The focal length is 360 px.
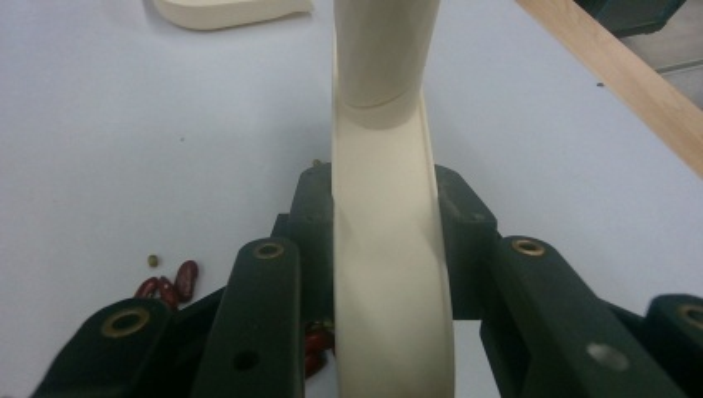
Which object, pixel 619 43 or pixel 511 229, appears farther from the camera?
pixel 619 43

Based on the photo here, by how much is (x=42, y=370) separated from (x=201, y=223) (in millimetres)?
76

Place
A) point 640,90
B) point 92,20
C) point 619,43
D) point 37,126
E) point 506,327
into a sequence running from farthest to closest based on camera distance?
point 619,43, point 640,90, point 92,20, point 37,126, point 506,327

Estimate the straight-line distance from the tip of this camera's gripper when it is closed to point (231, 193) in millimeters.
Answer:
95

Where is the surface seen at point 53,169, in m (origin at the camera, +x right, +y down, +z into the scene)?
(-0.143, -0.014, 0.172)

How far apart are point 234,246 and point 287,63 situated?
0.130 m

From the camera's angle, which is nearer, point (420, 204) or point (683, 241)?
point (420, 204)

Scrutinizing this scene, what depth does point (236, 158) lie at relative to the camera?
0.621 feet

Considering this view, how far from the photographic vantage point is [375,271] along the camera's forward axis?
7.8 cm

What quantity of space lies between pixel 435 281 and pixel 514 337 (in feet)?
0.060

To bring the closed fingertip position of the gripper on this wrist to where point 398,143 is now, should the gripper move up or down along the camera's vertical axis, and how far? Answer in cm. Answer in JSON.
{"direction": "up", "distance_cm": 2.1}

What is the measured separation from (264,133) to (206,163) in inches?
1.39

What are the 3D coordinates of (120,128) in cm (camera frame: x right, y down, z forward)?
(-12.2, -3.7, 19.0)

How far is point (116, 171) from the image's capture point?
0.176 meters

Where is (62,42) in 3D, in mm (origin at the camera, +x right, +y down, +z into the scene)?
(-176, -95, 218)

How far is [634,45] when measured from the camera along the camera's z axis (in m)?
1.676

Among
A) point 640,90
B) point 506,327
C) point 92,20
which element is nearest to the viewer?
point 506,327

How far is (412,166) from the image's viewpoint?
90mm

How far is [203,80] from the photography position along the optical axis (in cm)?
21.6

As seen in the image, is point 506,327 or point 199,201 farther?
point 199,201

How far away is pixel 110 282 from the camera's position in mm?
148

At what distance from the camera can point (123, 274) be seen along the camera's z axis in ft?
0.495

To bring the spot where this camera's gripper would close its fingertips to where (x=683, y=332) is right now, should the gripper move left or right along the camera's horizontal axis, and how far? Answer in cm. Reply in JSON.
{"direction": "right", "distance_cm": 4.2}

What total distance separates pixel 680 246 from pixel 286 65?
0.252 m

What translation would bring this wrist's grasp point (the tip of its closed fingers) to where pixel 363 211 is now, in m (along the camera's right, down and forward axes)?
(-0.006, -0.004, -0.028)

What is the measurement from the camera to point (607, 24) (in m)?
1.376

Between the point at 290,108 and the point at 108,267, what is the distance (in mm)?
123
